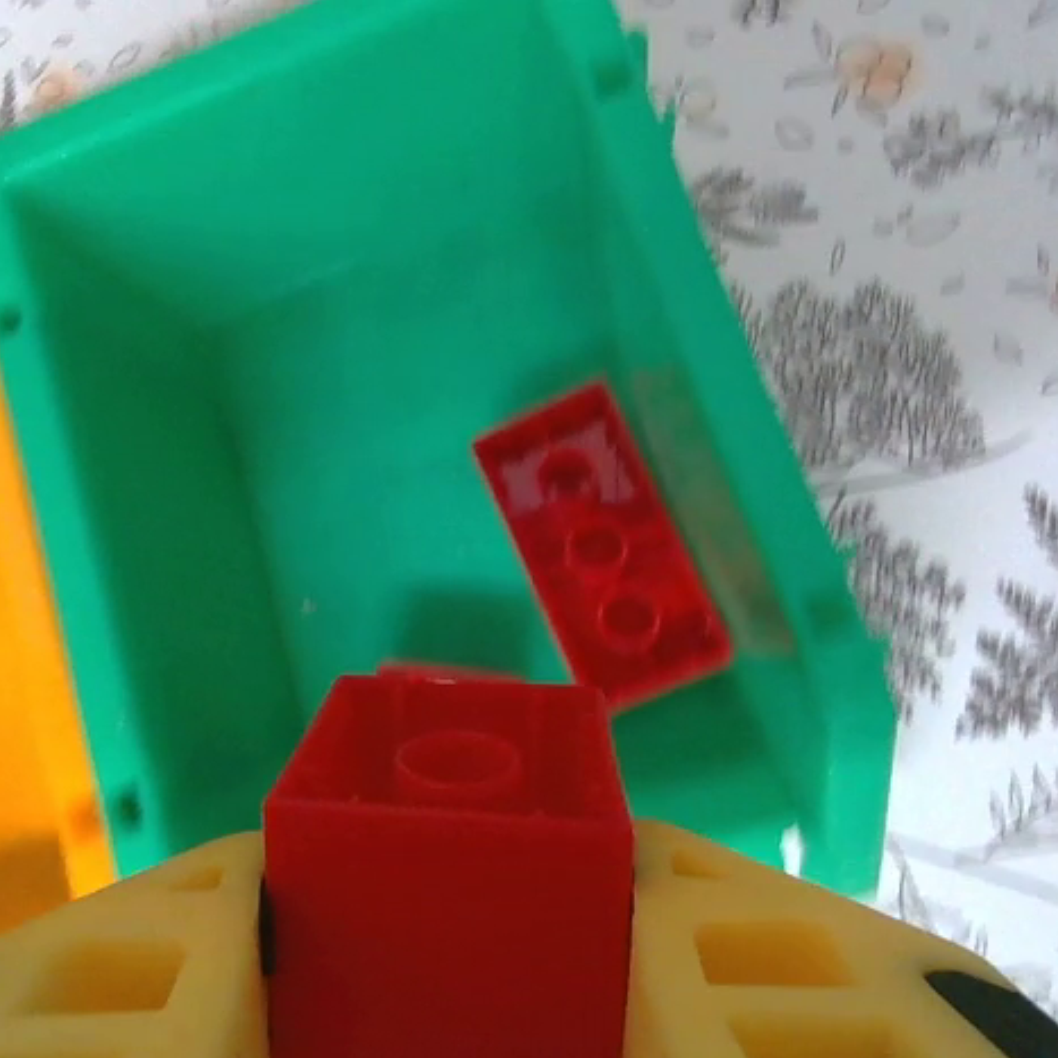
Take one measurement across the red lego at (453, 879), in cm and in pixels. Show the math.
Actual size: about 2.8 cm
Endpoints: (266, 879), (630, 879)
Size in the image = 630 - 266 = 364 px
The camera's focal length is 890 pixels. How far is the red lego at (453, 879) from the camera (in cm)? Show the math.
Distance = focal length * actual size / size in the image = 890 * 2.8 / 364 = 6.8 cm
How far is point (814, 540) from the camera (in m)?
0.126
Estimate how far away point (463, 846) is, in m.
0.068
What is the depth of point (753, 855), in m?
0.158
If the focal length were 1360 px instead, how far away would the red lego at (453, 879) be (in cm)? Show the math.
Distance = focal length * actual size / size in the image = 1360 * 2.8 / 364 = 10.5 cm
